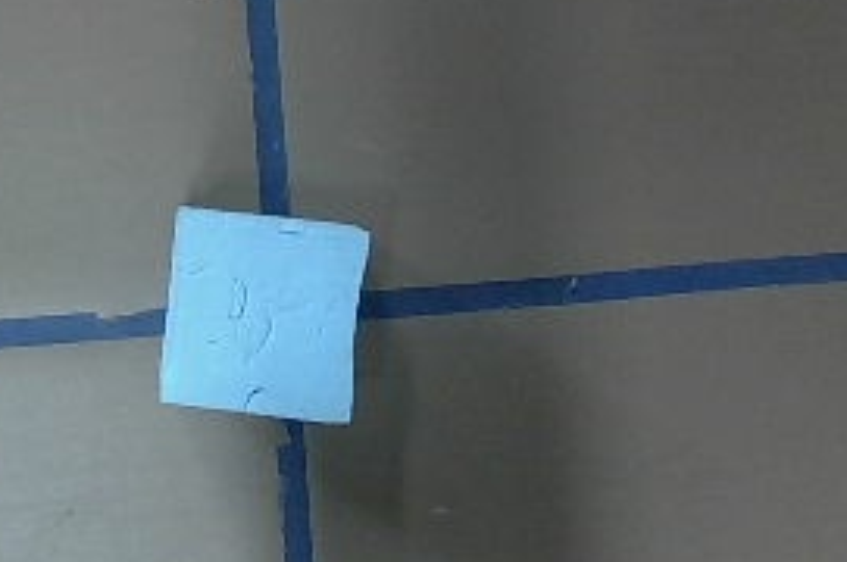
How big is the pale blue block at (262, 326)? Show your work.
Actual span ≈ 6.3 cm
Edge pixels: (253, 415), (274, 219)
Span in pixels = sqrt((274 - 253)^2 + (415 - 219)^2) = 197 px
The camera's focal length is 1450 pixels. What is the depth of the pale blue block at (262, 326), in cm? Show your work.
Distance = focal length * actual span / span in pixels = 1450 * 6.3 / 197 = 46.4 cm
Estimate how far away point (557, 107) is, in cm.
50.9
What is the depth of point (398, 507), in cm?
52.0
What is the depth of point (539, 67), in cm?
50.8
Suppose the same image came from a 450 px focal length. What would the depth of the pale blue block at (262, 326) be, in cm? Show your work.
Distance = focal length * actual span / span in pixels = 450 * 6.3 / 197 = 14.4 cm
